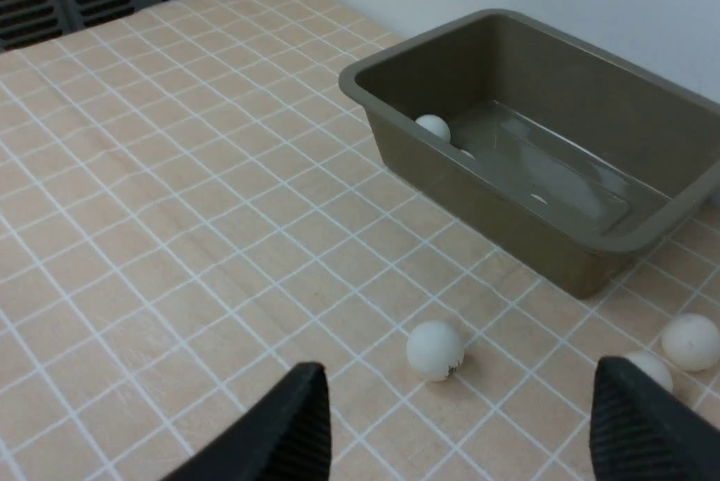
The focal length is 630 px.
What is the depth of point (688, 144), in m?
0.56
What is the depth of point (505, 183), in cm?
45.4
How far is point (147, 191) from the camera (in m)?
0.56
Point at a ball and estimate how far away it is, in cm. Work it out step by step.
Pixel: (691, 335)
Edges: (672, 363), (713, 322)
Span in the image = sqrt((713 - 672)**2 + (363 - 322)**2) = 58 px
Real span ~ 3.9 cm
Distance from the camera = focal length * real span / span in the image = 630 * 3.9 / 58 = 42.4 cm
